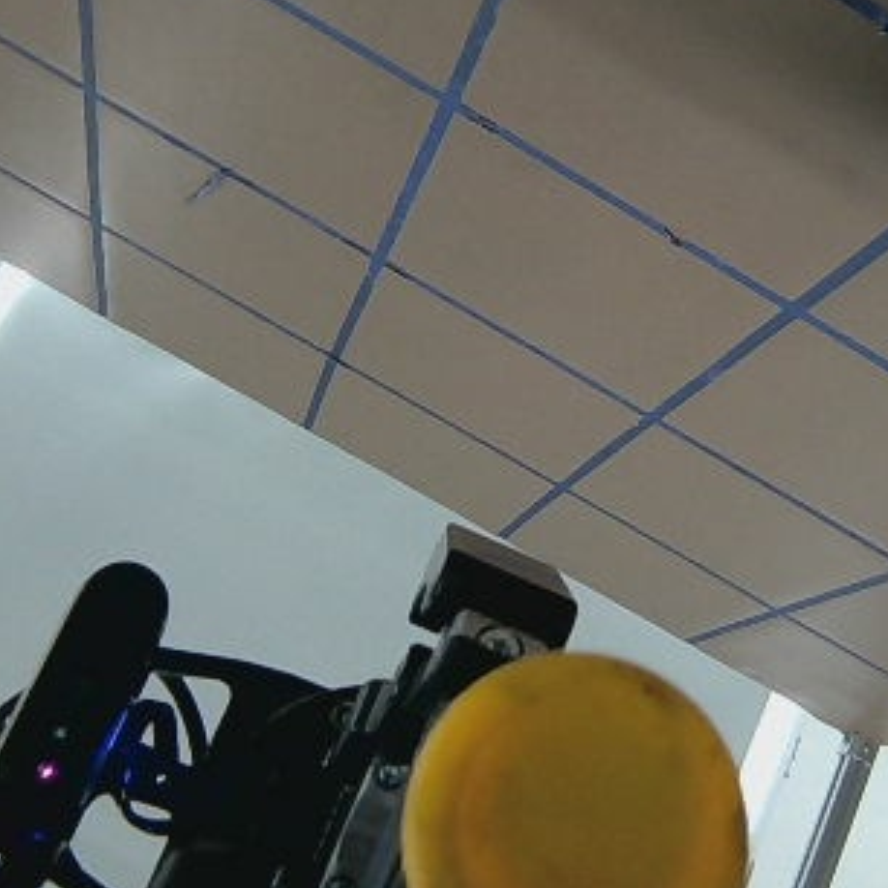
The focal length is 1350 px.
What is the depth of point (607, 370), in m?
0.998
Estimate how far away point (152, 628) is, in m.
0.324
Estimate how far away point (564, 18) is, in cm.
67.5
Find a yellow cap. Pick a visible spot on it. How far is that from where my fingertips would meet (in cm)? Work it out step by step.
Where the fingertips would meet: pixel (650, 869), depth ≈ 16.0 cm
Yellow cap: pixel (576, 816), depth ≈ 14.2 cm
Forward = object depth - fingertip depth = 14.2 - 16.0 = -1.8 cm
Right of the fingertips ≈ -0.9 cm
Down from the fingertips ≈ -1.2 cm
Straight-line distance = √(forward² + right² + down²) = √((-1.8)² + (-0.9)² + (-1.2)²) = 2.3 cm
